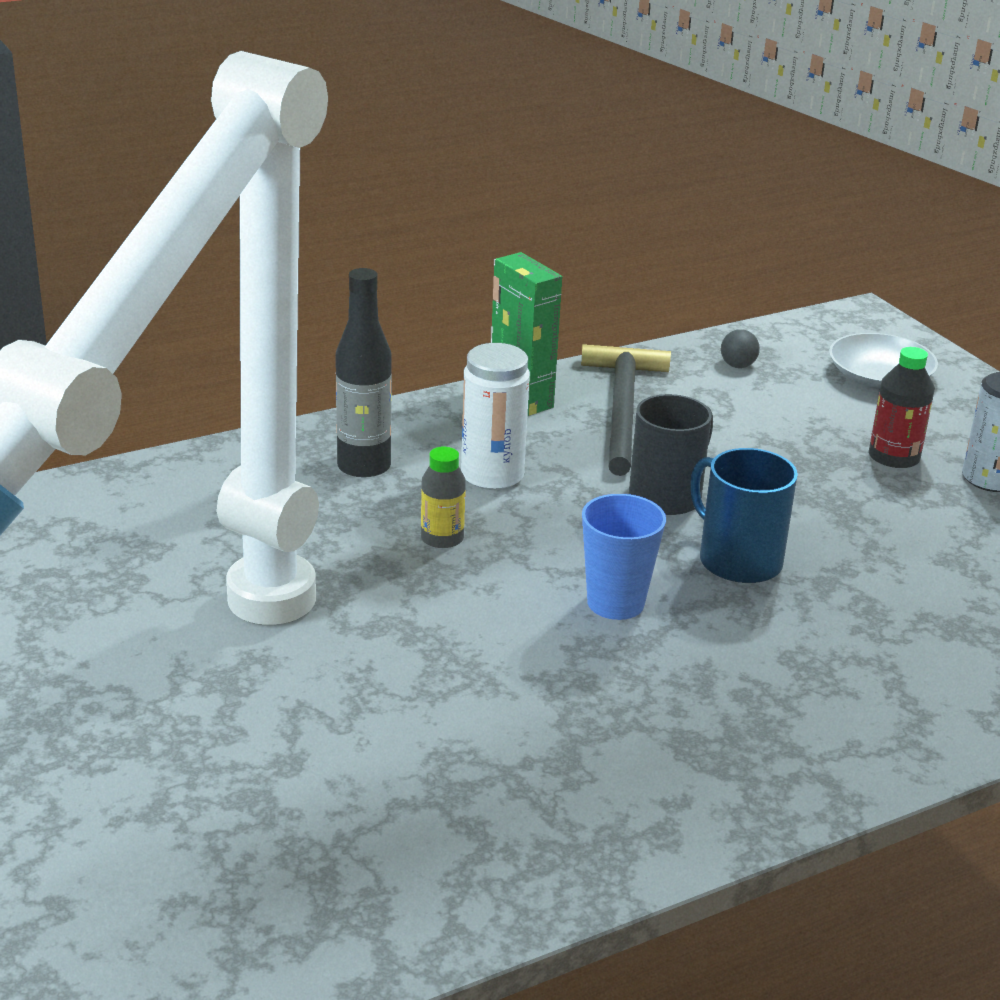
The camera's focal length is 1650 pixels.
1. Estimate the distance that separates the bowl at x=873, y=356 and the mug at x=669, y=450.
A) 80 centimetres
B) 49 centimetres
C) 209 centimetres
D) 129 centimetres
B
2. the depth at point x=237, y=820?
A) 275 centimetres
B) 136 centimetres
B
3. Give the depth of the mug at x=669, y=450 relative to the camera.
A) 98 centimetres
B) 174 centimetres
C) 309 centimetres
B
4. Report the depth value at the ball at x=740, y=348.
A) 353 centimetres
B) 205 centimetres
B
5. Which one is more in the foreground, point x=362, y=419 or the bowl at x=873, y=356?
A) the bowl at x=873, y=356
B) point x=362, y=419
B
